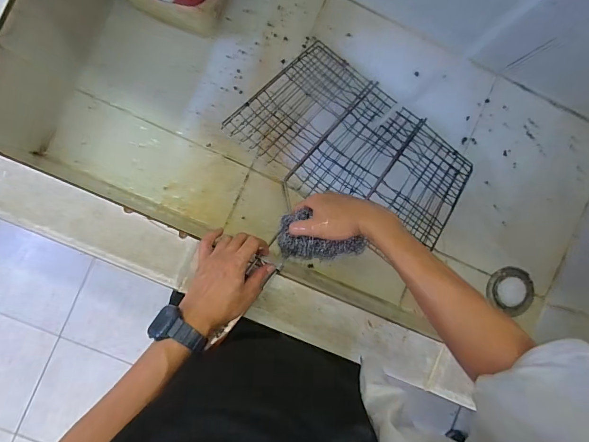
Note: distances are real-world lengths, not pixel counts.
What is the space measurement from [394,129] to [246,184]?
0.31 m

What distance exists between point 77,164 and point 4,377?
119.1 centimetres

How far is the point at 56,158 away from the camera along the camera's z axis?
695 millimetres

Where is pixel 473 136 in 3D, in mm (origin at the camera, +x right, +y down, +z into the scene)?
(379, -179, 754)

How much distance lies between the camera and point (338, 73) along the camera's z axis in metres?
0.69

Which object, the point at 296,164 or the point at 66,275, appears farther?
the point at 66,275

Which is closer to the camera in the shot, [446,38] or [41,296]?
[446,38]

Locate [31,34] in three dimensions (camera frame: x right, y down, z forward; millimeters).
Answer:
(-397, -281, 538)

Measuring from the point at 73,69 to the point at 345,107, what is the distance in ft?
1.66

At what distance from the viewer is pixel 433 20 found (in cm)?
68.2

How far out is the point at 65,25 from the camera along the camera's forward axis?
58.4cm

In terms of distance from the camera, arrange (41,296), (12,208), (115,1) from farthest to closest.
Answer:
(41,296), (115,1), (12,208)

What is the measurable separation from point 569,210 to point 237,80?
29.77 inches

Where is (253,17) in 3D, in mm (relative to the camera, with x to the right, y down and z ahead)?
(-80, -398, 696)

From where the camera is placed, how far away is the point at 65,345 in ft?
4.49

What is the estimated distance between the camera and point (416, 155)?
0.67 m

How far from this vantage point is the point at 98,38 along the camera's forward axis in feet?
2.14

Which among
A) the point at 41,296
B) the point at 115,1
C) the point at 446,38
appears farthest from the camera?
the point at 41,296

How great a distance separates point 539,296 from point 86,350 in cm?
150.9

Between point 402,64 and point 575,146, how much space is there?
41.5cm

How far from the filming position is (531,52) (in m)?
0.66

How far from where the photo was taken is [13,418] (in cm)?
138.9
